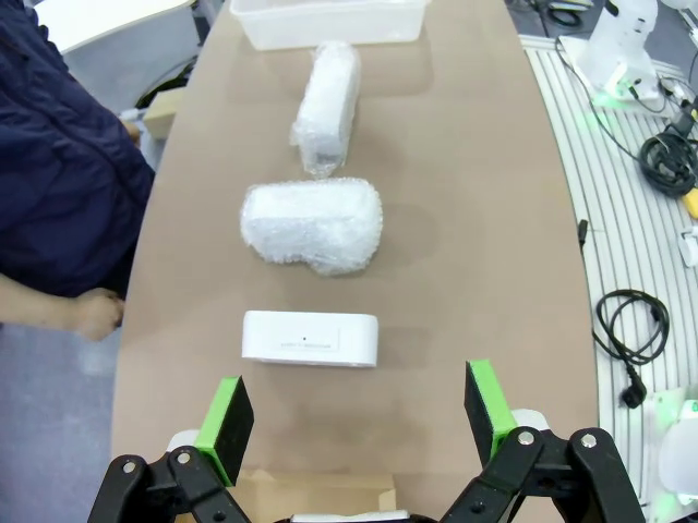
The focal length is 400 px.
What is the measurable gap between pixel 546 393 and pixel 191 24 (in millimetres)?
2654

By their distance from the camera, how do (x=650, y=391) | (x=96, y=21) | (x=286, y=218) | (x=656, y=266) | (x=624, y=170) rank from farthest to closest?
(x=96, y=21) → (x=624, y=170) → (x=656, y=266) → (x=650, y=391) → (x=286, y=218)

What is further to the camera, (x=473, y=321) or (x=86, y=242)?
(x=86, y=242)

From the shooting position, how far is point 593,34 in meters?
0.650

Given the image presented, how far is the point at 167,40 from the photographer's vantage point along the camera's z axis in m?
2.012

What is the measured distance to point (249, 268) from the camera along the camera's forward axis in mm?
479

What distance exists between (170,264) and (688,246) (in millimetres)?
863

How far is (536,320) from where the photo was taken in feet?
1.407

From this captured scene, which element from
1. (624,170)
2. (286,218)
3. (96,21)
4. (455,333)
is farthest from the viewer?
(96,21)

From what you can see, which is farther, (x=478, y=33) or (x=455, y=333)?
(x=478, y=33)

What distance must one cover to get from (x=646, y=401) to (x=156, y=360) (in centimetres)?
72.6

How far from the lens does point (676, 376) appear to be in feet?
1.640

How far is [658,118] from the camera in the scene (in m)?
0.679

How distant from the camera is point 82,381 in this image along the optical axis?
1.388 metres

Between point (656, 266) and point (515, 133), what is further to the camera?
point (656, 266)

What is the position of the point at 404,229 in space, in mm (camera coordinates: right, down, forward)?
(62, -47, 481)

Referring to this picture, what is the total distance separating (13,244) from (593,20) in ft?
9.842

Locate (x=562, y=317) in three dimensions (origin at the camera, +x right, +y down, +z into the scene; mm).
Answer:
(250, 60, 428)

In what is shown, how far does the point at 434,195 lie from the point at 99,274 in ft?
1.853

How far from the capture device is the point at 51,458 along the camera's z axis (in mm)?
1274

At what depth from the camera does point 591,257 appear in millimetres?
585

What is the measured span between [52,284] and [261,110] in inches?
17.76

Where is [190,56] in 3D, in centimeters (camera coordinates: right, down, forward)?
(-94.4, -122.6, 194.2)
